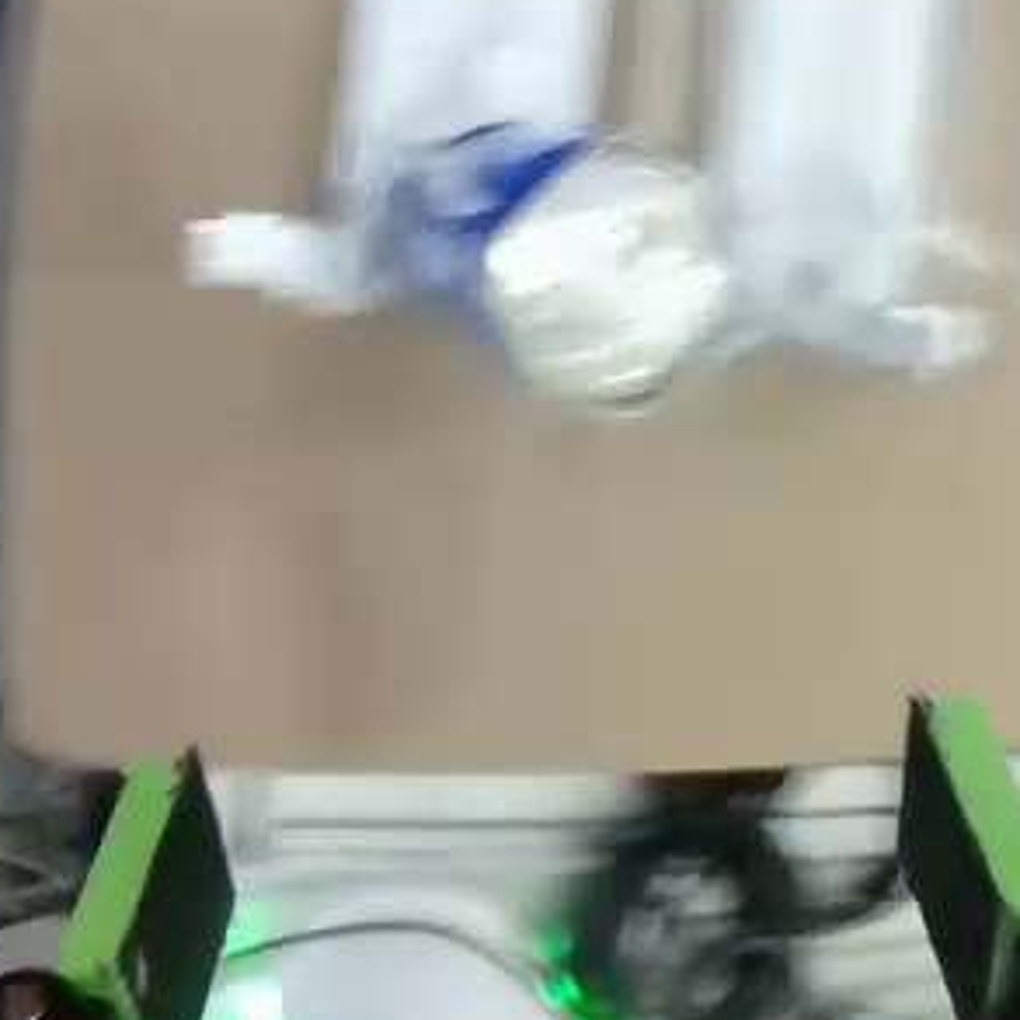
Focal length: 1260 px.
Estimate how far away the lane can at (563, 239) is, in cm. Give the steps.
Real size ≈ 4.4 cm
Edges: (505, 357), (614, 139)
Size in the image = √((614 - 505)² + (357 - 139)²) = 244 px
Depth = focal length · real size / size in the image = 1260 · 4.4 / 244 = 22.7 cm
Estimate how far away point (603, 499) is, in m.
0.390
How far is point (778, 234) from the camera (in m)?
0.381
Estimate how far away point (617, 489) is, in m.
0.391
